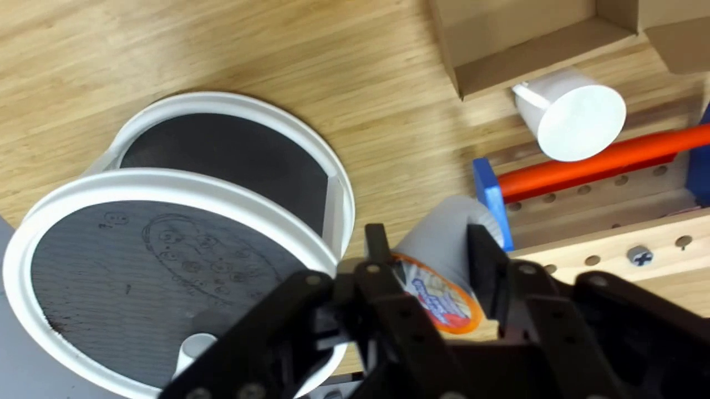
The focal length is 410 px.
Prompt: what is distance of the spot at (x=210, y=60) to the camera
Response: ~42.0 cm

Prompt: What distance separates the spot at (x=447, y=222) from the camera?
Response: ~17.5 cm

Prompt: The spot at (x=293, y=287) is it farther from camera than the spot at (x=529, y=212)? Write 1 for yes and 0 for no.
Response: 0

Prompt: Between the spot at (x=447, y=222) and the spot at (x=210, y=60), what's the distance?
Response: ~34.6 cm

Prompt: Distance between the spot at (x=334, y=190) and the spot at (x=35, y=292) please
Response: ~28.8 cm

Prompt: what's the real distance the spot at (x=529, y=212) to the spot at (x=293, y=287)
Response: ~46.0 cm

Prompt: From the camera, how far is the spot at (x=334, y=190)?
Response: ~43.3 cm

